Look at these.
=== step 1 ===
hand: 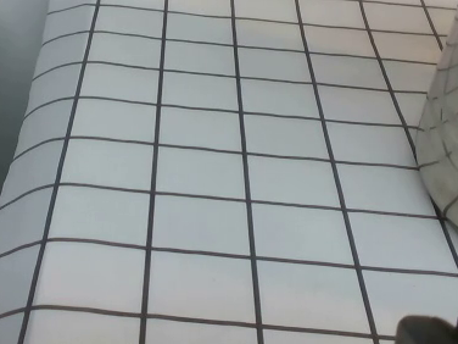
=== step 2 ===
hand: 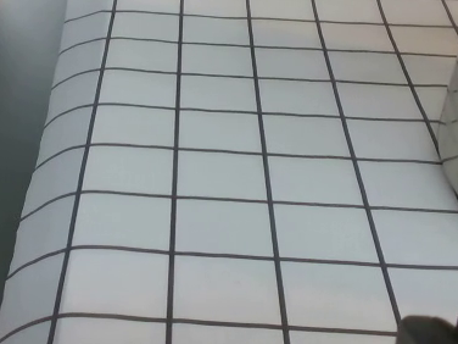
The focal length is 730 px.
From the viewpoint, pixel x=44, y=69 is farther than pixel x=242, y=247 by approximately 260 millimetres.
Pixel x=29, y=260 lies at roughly 372 millimetres from the camera.
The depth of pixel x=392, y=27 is 561 millimetres.
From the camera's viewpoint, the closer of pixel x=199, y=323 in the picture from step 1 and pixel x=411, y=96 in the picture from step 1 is pixel x=199, y=323 in the picture from step 1.
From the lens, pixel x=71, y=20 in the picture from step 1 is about 526 millimetres away.
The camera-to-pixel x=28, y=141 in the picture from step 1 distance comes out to 434 millimetres.
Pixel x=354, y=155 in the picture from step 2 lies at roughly 440 millimetres from the camera.
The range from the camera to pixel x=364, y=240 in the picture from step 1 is 395 millimetres.
